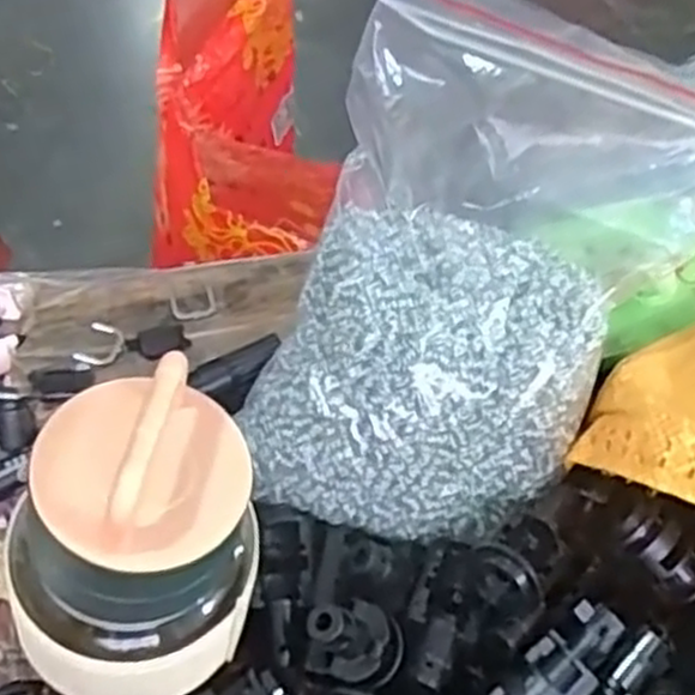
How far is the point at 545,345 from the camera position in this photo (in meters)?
0.322

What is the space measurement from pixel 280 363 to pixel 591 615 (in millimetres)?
138

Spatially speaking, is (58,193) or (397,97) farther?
(58,193)

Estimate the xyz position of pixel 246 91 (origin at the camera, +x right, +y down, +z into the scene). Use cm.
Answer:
(-7.9, -20.1, 70.1)

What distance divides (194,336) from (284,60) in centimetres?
44.4

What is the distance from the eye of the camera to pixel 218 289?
396mm

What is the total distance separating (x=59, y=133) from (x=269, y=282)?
1.149 meters

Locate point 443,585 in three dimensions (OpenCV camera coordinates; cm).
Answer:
(3.5, 8.5, 33.8)

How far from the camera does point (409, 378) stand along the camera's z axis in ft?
1.022

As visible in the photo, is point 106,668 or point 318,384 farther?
point 318,384

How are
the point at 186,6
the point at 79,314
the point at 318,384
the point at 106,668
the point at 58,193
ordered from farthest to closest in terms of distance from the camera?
the point at 58,193, the point at 186,6, the point at 79,314, the point at 318,384, the point at 106,668

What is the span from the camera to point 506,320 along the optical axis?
12.77 inches

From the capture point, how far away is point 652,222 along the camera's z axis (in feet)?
1.206

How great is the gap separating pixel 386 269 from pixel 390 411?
0.054 meters

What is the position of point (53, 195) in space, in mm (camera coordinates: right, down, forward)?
(-445, -229, 1354)

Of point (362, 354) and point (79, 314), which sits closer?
point (362, 354)

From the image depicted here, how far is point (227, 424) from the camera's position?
0.887 ft

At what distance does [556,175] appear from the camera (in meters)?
0.348

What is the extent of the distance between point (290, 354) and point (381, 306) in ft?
0.142

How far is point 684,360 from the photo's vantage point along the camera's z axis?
0.367 metres

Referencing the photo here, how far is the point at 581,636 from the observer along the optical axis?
312mm

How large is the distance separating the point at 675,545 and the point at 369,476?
106 mm

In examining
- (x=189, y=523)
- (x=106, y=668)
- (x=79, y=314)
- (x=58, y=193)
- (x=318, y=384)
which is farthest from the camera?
(x=58, y=193)
